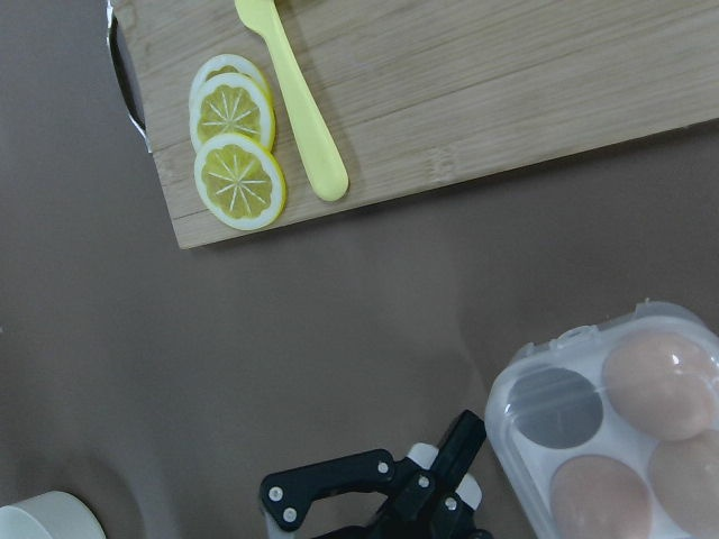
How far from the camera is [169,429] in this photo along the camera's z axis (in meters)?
0.407

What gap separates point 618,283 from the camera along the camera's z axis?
24.8 centimetres

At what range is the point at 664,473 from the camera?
218 millimetres

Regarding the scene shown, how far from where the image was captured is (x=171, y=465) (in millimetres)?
414

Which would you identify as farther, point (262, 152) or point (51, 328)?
point (51, 328)

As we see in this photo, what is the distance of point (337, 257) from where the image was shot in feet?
1.023

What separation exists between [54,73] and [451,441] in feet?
1.248

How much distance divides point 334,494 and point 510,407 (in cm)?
9.0

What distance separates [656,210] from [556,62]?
8.1cm

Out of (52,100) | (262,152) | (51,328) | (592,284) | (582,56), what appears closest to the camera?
(582,56)

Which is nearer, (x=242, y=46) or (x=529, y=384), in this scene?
(x=529, y=384)

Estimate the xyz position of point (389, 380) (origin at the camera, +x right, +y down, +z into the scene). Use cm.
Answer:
(1.7, 6.8, 31.3)

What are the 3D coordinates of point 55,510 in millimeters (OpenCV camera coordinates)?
(-268, 213, 453)

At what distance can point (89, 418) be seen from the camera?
1.473 ft

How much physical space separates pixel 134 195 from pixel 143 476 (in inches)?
9.21

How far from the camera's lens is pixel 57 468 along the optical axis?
48.6 centimetres

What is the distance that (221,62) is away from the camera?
0.960 feet

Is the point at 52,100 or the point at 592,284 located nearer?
the point at 592,284

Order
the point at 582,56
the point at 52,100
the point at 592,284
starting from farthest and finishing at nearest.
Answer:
the point at 52,100
the point at 592,284
the point at 582,56

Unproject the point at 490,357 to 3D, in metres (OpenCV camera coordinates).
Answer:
(0.070, 0.049, 0.283)

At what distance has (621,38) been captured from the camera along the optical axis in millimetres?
213

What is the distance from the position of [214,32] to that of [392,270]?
0.170 m

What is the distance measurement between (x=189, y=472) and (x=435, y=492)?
25.7 cm
